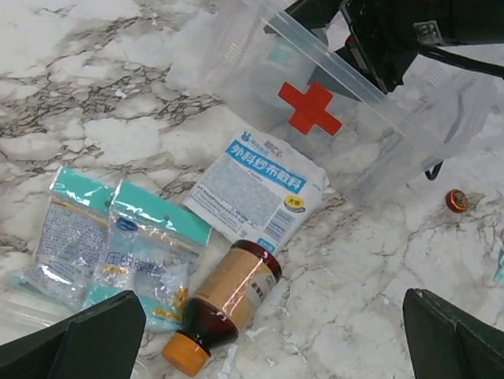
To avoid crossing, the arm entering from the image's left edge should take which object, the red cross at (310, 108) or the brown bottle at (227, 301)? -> The brown bottle
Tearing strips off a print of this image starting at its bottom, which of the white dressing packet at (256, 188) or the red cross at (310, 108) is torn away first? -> The white dressing packet
